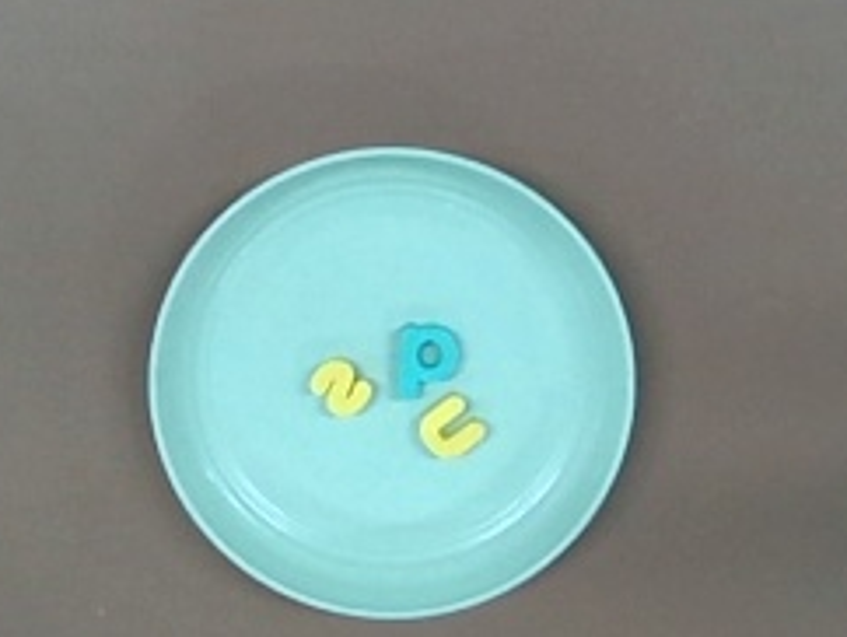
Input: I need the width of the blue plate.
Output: 7.8 in
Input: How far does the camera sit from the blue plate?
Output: 22.2 in
